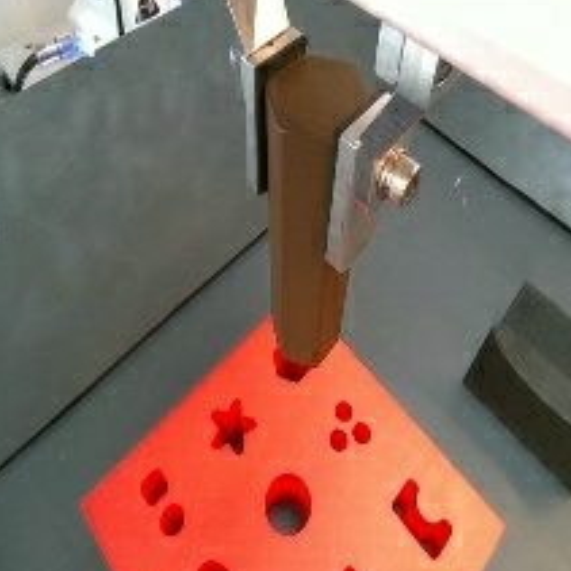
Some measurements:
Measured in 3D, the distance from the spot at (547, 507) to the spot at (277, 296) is 335 mm.
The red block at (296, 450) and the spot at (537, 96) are 299 mm apart.
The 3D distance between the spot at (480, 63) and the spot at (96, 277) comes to 398 mm.
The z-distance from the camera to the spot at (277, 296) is 175 mm.
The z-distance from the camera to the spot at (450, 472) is 332 mm.
